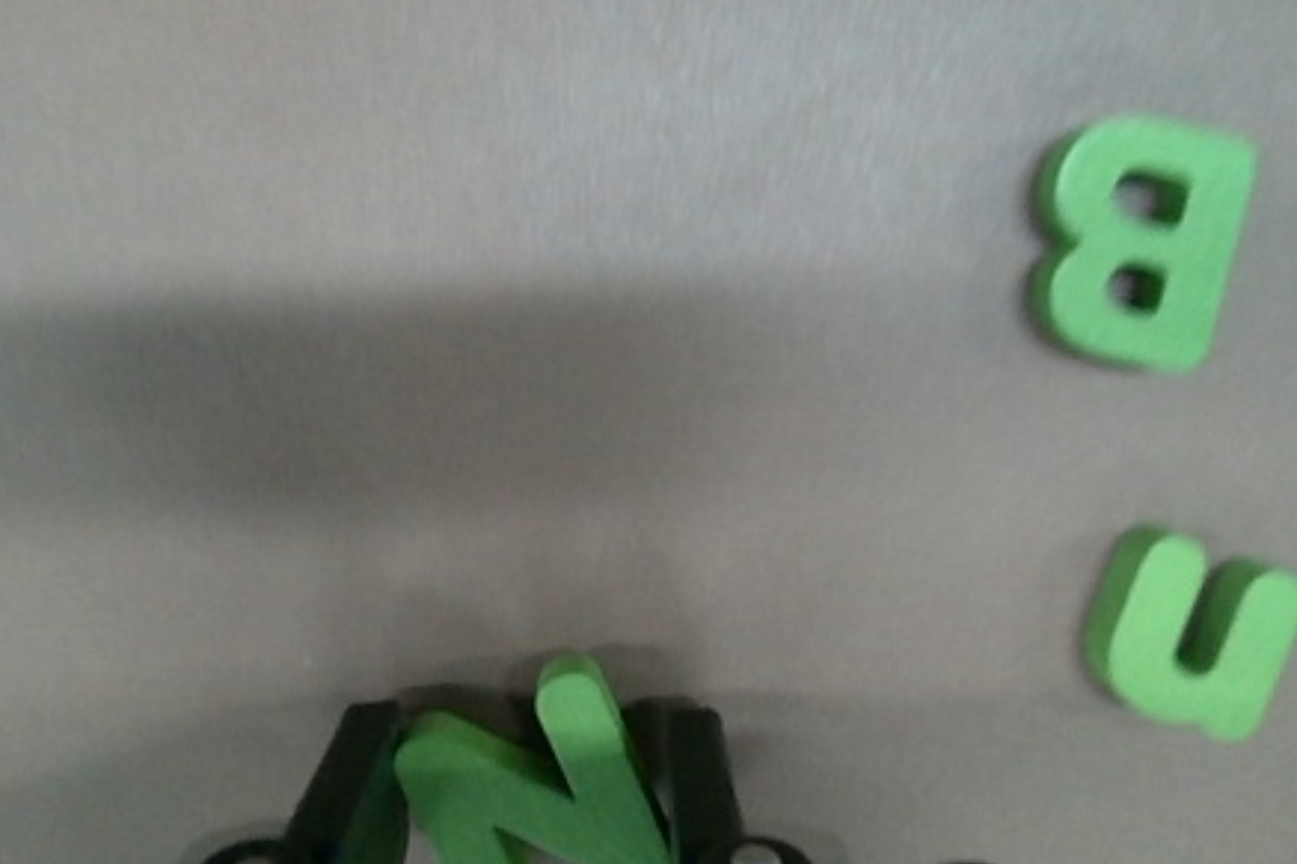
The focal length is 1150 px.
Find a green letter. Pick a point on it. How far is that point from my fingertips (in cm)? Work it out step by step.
Where the fingertips would meet: at (534, 764), depth ≈ 16.4 cm
Green letter: at (1126, 289), depth ≈ 16.2 cm
Ahead = object depth - fingertip depth = 16.2 - 16.4 = -0.2 cm
Right of the fingertips ≈ 8.4 cm
Down from the fingertips ≈ -6.8 cm
Total distance = sqrt(ahead^2 + right^2 + down^2) = sqrt((-0.2)^2 + 8.4^2 + (-6.8)^2) = 10.8 cm
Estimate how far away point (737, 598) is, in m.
0.174
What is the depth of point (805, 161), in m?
0.165
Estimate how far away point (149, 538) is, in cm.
17.2
